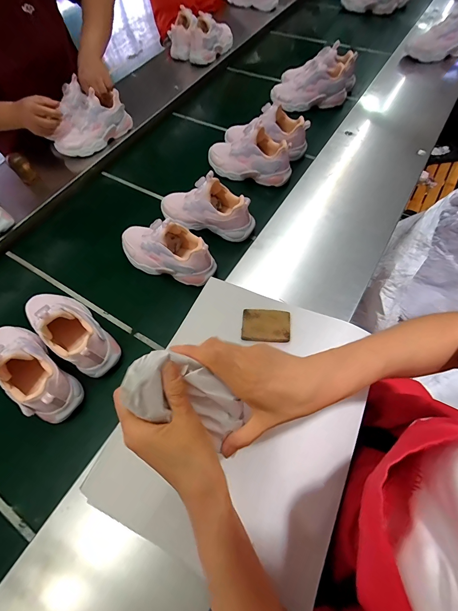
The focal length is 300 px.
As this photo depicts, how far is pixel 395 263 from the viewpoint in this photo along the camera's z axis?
2.531 ft

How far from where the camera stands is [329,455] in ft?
1.25

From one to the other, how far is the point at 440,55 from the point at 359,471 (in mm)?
1151

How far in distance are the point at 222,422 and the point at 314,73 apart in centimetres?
94.4

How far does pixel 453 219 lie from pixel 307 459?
74.7 cm

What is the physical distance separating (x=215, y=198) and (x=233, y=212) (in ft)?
0.31

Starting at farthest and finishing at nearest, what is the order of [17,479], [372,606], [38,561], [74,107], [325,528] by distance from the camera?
[38,561] → [74,107] → [17,479] → [325,528] → [372,606]

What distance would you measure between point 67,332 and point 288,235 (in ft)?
1.50

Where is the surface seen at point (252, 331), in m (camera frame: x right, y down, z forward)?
(0.035, 0.040, 0.453)

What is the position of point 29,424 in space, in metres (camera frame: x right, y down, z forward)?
(-0.341, 0.202, 0.510)

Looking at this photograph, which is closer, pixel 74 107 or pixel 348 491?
pixel 348 491

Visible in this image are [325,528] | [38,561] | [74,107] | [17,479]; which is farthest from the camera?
[38,561]

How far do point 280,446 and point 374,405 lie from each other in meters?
0.20

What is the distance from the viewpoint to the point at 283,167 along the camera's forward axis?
70.6cm

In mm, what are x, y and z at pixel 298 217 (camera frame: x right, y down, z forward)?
(150, -189, 643)

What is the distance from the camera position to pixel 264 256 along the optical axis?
597mm

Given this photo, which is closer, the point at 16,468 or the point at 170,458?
the point at 170,458

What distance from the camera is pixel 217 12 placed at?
139.1cm

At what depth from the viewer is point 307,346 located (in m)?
0.44

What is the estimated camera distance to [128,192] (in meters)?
0.77

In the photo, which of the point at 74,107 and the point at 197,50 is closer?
the point at 74,107

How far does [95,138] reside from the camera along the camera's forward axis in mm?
785

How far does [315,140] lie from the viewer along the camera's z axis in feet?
3.07
